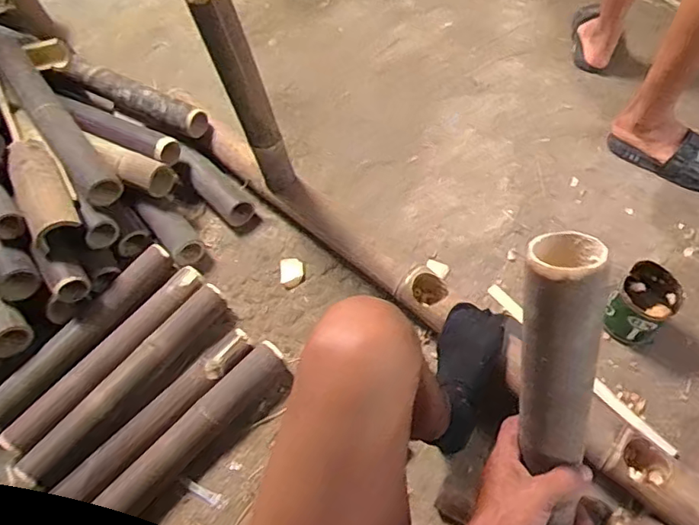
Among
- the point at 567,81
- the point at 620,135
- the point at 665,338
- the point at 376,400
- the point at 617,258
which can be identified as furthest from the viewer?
the point at 567,81

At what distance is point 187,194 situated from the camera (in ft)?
3.906

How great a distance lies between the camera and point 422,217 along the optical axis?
3.659 feet

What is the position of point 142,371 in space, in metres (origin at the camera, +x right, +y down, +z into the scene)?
(-0.337, 0.177, 0.908)

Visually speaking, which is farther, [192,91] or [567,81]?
[192,91]

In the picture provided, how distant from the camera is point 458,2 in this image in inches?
59.68

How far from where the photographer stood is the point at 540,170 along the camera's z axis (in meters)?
1.146

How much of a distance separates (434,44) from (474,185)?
19.70 inches

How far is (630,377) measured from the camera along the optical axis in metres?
0.883

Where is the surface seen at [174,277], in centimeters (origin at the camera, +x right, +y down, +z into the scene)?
(-32.1, 2.7, 102.0)

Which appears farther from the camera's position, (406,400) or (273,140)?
(273,140)

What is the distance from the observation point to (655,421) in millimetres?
846

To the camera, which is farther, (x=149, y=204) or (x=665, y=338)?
(x=149, y=204)

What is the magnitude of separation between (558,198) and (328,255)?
49.4 centimetres

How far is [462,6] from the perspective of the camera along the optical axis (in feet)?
4.956

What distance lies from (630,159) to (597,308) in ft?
2.940

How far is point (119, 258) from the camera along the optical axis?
3.494ft

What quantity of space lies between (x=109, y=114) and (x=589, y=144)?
109.9cm

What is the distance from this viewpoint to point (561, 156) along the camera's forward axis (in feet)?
3.815

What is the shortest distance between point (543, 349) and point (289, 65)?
121.8cm

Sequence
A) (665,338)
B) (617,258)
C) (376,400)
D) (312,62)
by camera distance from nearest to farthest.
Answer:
(376,400) < (665,338) < (617,258) < (312,62)

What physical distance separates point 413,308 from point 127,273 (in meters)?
0.530

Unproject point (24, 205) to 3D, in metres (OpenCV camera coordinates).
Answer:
(-0.543, -0.096, 0.947)
